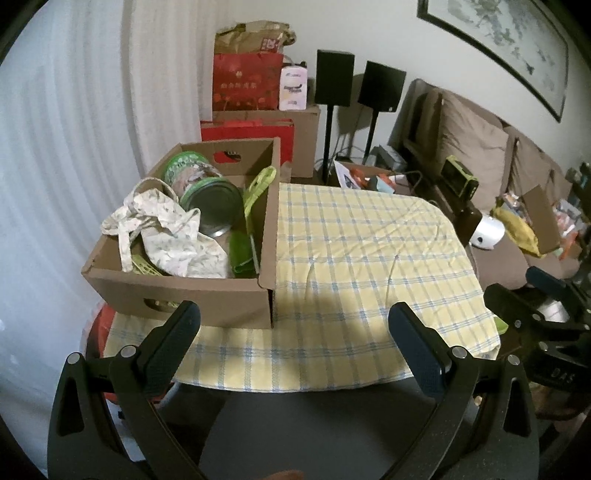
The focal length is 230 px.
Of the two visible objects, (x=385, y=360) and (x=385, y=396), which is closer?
(x=385, y=396)

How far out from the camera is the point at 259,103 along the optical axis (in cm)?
65.7

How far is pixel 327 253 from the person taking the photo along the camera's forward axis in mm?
349

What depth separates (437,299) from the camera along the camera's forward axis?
293 mm

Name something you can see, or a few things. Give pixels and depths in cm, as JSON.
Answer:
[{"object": "yellow-and-blue checked tablecloth", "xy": [350, 251], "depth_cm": 35.6}, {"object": "open brown cardboard box", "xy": [191, 292], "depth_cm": 18.8}, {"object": "white floral cloth bag", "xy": [173, 236], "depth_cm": 23.8}, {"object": "lime-green plastic long-handled brush", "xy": [249, 201], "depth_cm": 31.8}]

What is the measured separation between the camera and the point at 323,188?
484 millimetres

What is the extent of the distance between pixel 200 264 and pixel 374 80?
3.257ft

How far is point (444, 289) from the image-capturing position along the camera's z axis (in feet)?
1.009

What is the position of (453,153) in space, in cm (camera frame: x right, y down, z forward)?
(70.9, -37.6, 78.1)

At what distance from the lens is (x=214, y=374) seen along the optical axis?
0.203m

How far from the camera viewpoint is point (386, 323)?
0.265 metres

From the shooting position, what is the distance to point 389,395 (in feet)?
0.638

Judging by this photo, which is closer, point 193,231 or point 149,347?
point 149,347

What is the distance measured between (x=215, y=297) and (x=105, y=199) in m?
0.366

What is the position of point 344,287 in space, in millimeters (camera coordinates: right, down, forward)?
(70, 70, 305)

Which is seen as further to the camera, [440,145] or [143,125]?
[440,145]

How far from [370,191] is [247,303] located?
40.1cm

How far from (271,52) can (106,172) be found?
0.592 metres
